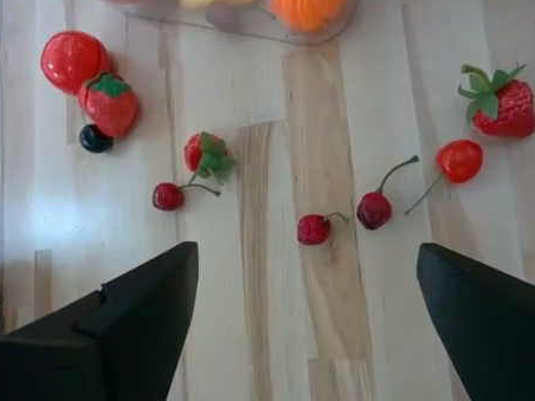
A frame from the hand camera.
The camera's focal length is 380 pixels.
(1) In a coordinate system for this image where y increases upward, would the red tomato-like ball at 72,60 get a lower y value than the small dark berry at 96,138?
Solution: no
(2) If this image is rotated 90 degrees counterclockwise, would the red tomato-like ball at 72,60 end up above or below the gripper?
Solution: below
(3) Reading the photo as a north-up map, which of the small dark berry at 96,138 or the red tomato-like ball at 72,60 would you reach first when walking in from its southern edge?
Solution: the small dark berry
